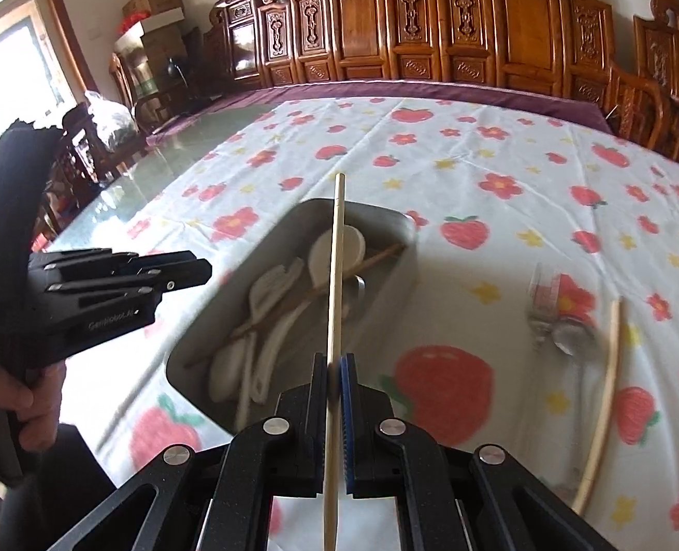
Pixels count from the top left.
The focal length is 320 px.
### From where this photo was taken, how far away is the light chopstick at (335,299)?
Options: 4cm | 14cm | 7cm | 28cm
14cm

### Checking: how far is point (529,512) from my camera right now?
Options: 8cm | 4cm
4cm

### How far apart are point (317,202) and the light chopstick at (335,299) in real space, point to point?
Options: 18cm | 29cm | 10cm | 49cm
18cm

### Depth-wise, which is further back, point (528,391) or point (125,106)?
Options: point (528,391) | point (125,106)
point (125,106)

